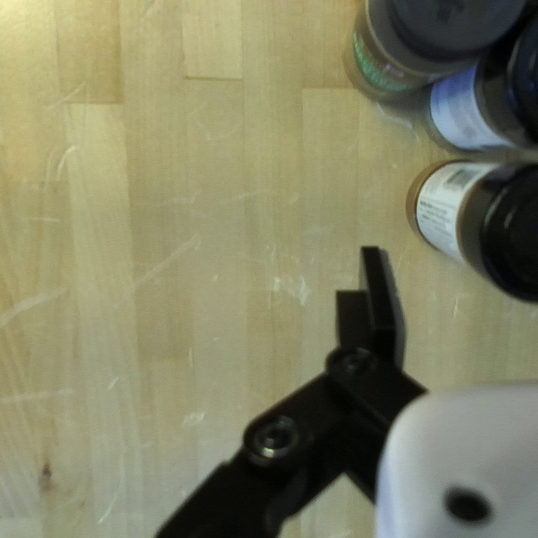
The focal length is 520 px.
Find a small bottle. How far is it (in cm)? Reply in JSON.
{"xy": [517, 219], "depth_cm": 16.4}
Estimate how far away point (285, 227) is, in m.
0.266
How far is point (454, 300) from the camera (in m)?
0.279
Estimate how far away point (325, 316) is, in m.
0.276
